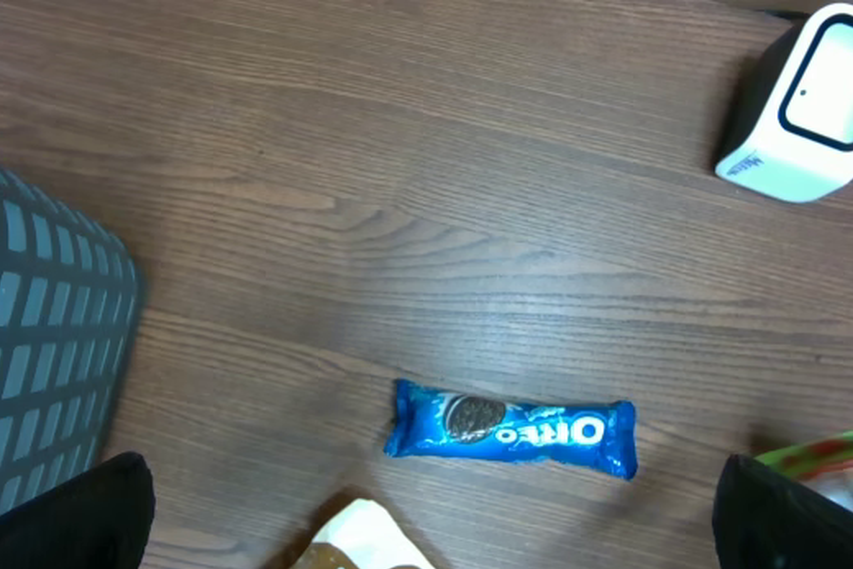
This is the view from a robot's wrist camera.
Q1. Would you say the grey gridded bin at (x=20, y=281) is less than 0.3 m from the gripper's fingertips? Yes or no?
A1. Yes.

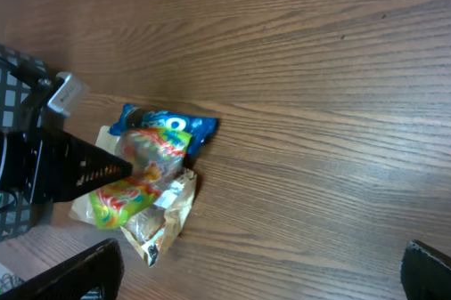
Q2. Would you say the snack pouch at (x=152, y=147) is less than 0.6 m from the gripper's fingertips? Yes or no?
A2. Yes.

